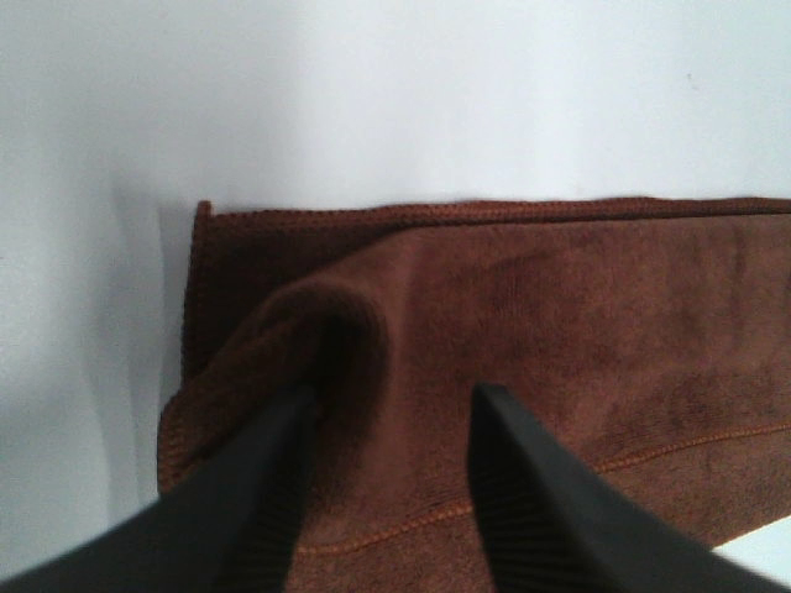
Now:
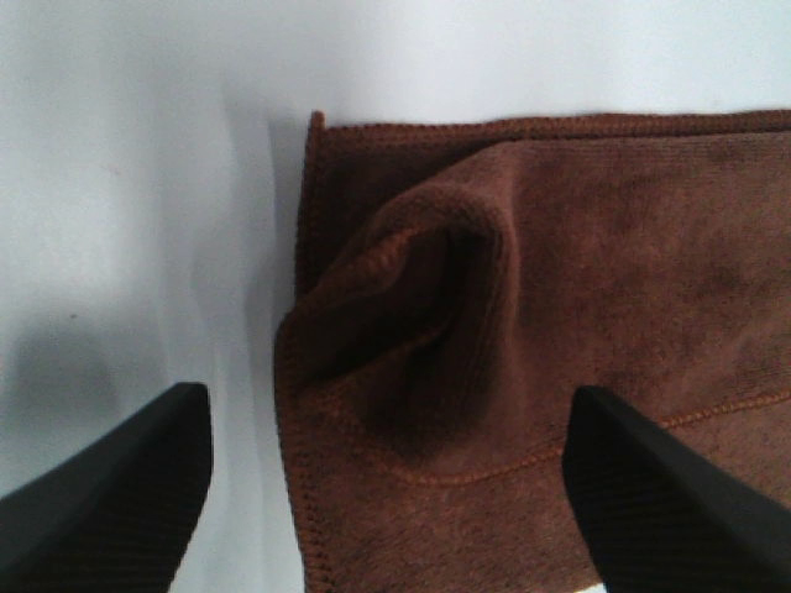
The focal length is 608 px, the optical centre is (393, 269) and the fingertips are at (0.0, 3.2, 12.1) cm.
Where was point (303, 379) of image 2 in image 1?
[187, 458]
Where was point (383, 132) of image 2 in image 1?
[272, 218]
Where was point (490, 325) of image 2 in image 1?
[365, 406]
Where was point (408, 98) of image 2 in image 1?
[298, 185]
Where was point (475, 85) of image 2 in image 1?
[361, 175]
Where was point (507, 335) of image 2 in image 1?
[383, 413]
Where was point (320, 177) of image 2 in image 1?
[208, 261]
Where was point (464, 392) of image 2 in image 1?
[340, 467]
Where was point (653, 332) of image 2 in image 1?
[530, 404]
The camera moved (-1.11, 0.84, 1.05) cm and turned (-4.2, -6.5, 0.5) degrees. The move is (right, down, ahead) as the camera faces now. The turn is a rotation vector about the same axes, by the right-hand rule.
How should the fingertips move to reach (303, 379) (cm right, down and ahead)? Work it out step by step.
Same point in image 1: (187, 458)
Lens distortion: small
With the camera's turn undone = (187, 458) rotated by (4.2, 6.5, -0.5) degrees = (266, 407)
Parallax in x = 266 - 303 = -37 px
Pixels from centre = 266 - 393 = -127 px
Depth = (focal length · move right - pixels from centre · move ahead) / parallax = (608 · (-1.11) - (-127) · 1.05) / (-37) = (-674.88 - (-133.35)) / (-37) = -541.53 / (-37) = 14.6 cm
Right of the camera = (x - centre x) · depth / focal length = (303 - 393) · 14.6 / 608 = -2.2 cm
Down from the camera = (y - centre y) · depth / focal length = (379 - 269) · 14.6 / 608 = 2.6 cm
From the fingertips = (right, down, depth) - fingertips = (-2.2, 2.6, 14.6) - (0.0, 3.2, 12.1) = (-2.2, -0.6, 2.5) cm
Between the fingers? no
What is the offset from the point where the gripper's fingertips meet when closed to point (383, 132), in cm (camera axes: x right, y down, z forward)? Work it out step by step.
Same point in image 1: (272, 218)
Lens distortion: small
With the camera's turn undone = (272, 218) rotated by (4.2, 6.5, -0.5) degrees = (341, 175)
Parallax in y = 175 - 132 = 43 px
Pixels from centre = 175 - 269 = -94 px
Depth = (focal length · move down - pixels from centre · move ahead) / parallax = (608 · 0.84 - (-94) · 1.05) / 43 = (510.72 - (-98.7)) / 43 = 609.42 / 43 = 14.2 cm
Right of the camera = (x - centre x) · depth / focal length = (383 - 393) · 14.2 / 608 = -0.2 cm
Down from the camera = (y - centre y) · depth / focal length = (132 - 269) · 14.2 / 608 = -3.2 cm
From the fingertips = (right, down, depth) - fingertips = (-0.2, -3.2, 14.2) - (0.0, 3.2, 12.1) = (-0.2, -6.4, 2.1) cm
Between the fingers? no
